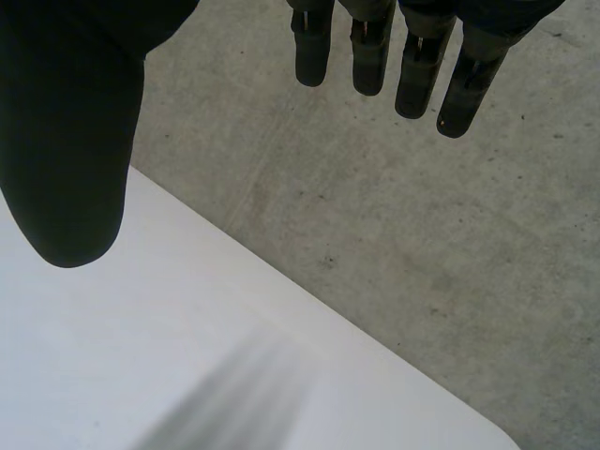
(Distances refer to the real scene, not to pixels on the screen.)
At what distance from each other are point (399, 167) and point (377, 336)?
0.309 meters

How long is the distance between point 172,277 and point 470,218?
481 mm

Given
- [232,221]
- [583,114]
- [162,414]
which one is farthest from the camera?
[232,221]

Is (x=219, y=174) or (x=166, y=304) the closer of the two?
(x=166, y=304)

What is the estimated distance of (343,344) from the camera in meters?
0.619

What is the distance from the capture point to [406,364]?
25.99 inches

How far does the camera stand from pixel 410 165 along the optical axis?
2.049 feet

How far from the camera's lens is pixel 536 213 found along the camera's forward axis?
1.886 feet

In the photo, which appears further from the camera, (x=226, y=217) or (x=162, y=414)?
(x=226, y=217)

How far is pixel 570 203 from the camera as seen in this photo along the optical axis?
22.01 inches

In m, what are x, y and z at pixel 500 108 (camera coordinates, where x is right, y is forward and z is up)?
(0.318, 0.573, 0.178)

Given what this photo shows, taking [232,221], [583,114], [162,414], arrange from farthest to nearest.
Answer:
[232,221], [583,114], [162,414]

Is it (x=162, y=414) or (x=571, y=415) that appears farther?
(x=571, y=415)

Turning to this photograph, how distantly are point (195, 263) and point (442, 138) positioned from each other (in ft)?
1.487

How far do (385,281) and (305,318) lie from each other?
0.525 feet

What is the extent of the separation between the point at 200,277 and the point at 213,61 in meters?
0.418

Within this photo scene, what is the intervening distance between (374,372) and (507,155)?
0.406 metres

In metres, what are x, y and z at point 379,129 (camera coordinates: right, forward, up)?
(0.141, 0.633, 0.158)

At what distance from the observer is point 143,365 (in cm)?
41.0

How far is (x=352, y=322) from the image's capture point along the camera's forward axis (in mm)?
691

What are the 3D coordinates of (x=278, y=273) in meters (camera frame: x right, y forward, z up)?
(-0.034, 0.710, -0.098)

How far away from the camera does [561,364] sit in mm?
591

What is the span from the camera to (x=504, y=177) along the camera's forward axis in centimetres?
58.3
